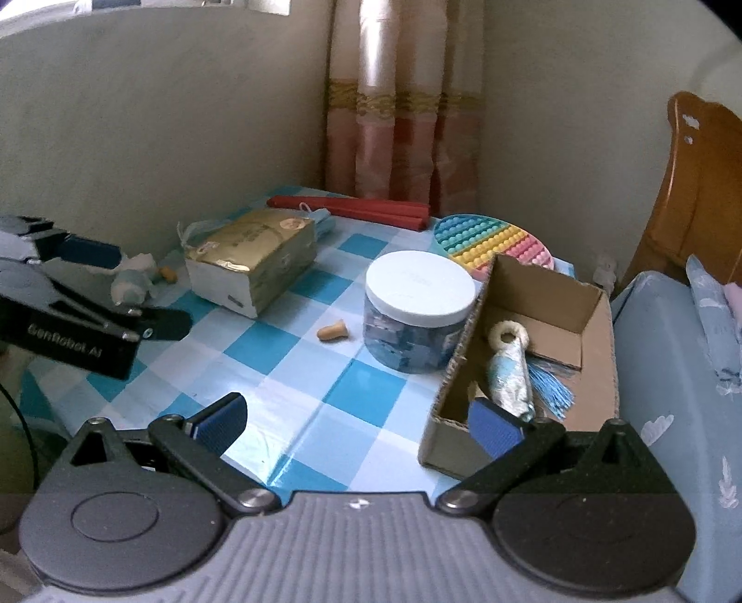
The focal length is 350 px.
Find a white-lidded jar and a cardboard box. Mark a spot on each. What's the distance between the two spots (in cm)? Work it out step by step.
White-lidded jar: at (421, 296), depth ~ 27.4 cm
Cardboard box: at (253, 258), depth ~ 31.9 cm
Gap across the image ~ 15.7 cm
Depth gap = 31.9 - 27.4 = 4.5 cm
Total distance = sqrt(gap across the image**2 + depth gap**2) = sqrt(15.7**2 + 4.5**2) = 16.3 cm
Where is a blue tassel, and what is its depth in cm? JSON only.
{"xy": [557, 398], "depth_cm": 27.0}
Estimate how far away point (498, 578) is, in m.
0.036
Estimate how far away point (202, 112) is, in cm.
38.7
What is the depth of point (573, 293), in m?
0.315
